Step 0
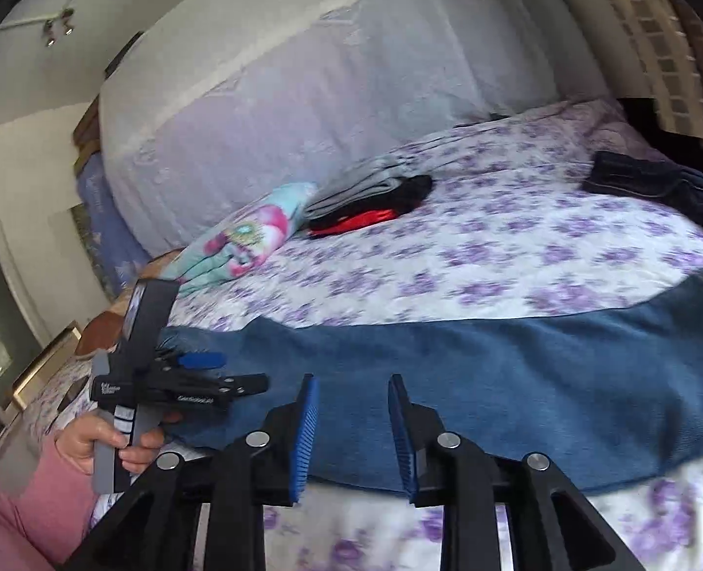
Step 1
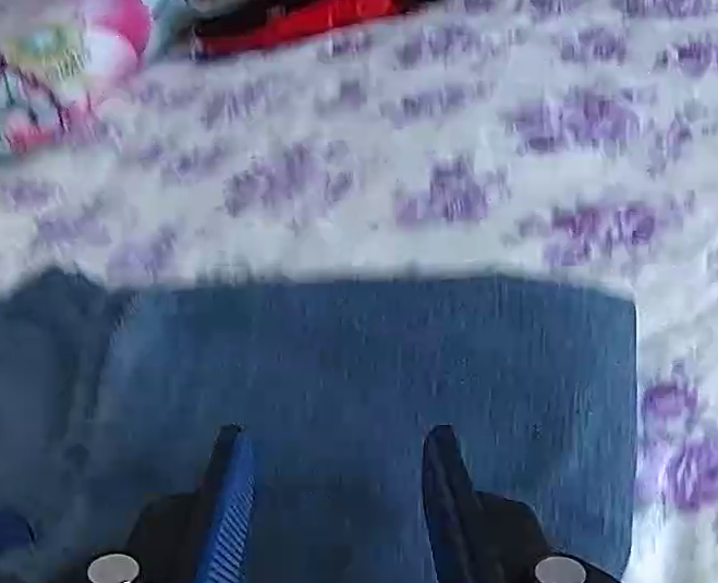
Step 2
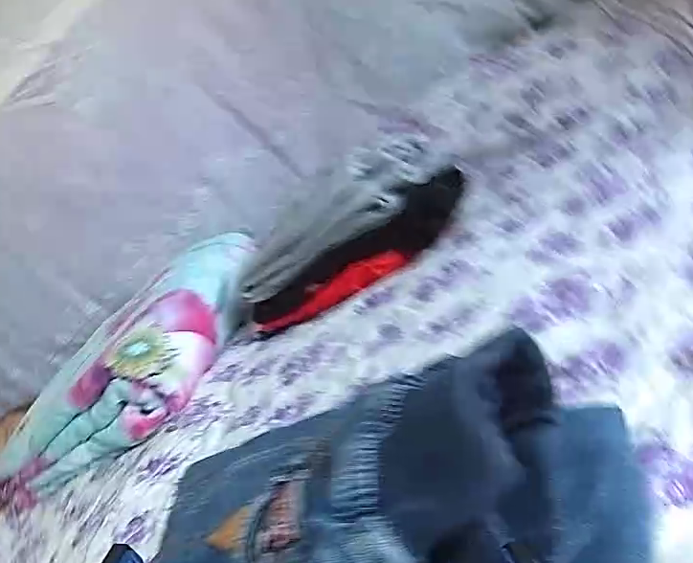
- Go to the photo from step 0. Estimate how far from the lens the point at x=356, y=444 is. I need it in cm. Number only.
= 15.8
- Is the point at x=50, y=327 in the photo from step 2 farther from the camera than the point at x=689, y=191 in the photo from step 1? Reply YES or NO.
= YES
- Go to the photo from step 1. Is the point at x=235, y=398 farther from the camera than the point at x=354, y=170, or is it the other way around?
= point at x=354, y=170
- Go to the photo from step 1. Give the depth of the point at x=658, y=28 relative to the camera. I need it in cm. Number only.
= 35.4
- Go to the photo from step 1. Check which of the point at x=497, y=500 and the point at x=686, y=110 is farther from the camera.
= point at x=686, y=110
